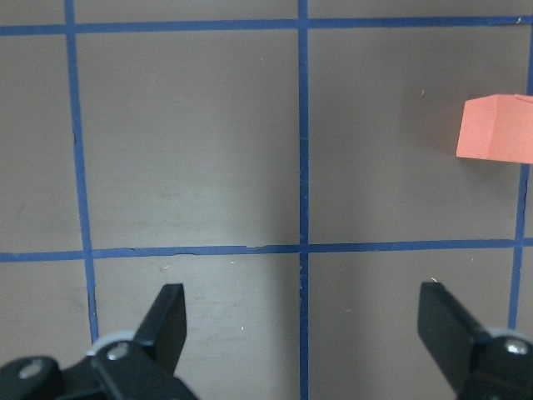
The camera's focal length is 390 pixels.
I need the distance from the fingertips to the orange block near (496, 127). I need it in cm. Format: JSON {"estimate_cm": 29.9}
